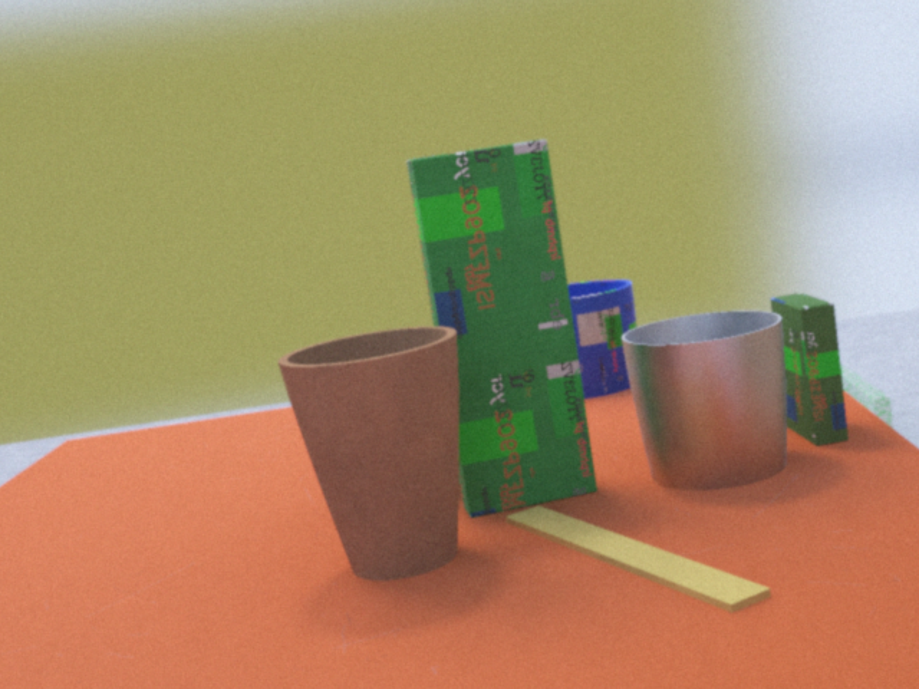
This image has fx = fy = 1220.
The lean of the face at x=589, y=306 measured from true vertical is 0 degrees.
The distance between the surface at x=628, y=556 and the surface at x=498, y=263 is 15.3 centimeters.
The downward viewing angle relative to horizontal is 9 degrees.
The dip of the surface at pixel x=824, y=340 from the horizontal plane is 90 degrees.
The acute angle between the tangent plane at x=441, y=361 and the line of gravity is 6 degrees.
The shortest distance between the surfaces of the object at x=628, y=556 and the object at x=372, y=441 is 3.0 centimeters.
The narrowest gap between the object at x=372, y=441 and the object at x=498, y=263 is 1.5 centimeters.
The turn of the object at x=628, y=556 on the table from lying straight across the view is 62 degrees.
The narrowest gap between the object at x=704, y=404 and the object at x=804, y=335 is 1.4 centimeters.
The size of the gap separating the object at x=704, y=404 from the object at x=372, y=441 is 9.0 centimeters.
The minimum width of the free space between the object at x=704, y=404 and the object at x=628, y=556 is 5.7 centimeters.
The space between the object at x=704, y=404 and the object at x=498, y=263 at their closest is 2.3 centimeters.
